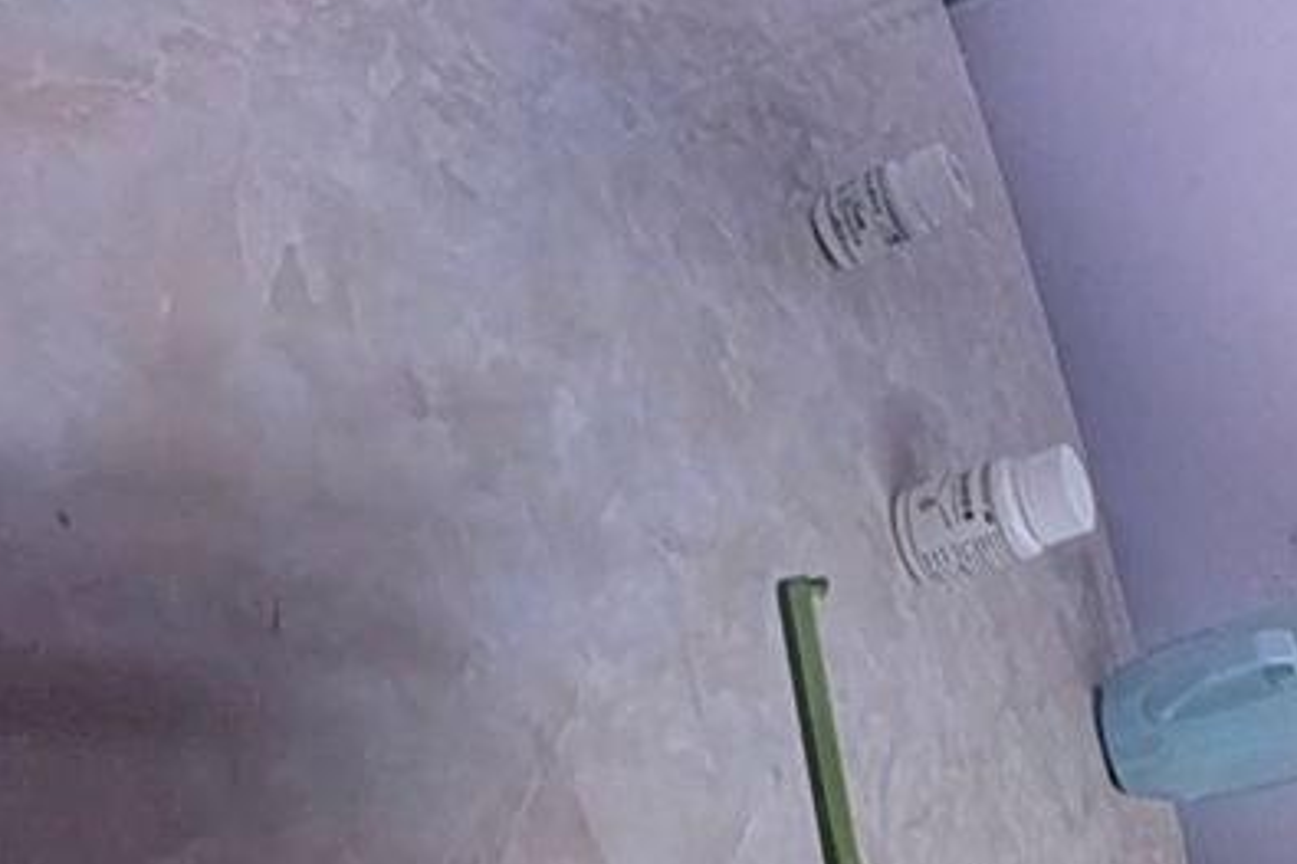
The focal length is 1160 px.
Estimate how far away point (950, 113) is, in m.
0.63
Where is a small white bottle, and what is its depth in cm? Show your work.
Location: (999, 514)
Opposite edges: (899, 538), (1090, 490)
Apparent span = sqrt((1090 - 899)**2 + (538 - 490)**2) = 197 px
True span ~ 6.3 cm
Depth = focal length * true span / apparent span = 1160 * 6.3 / 197 = 37.1 cm
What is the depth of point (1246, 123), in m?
0.70
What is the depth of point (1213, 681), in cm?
46.5
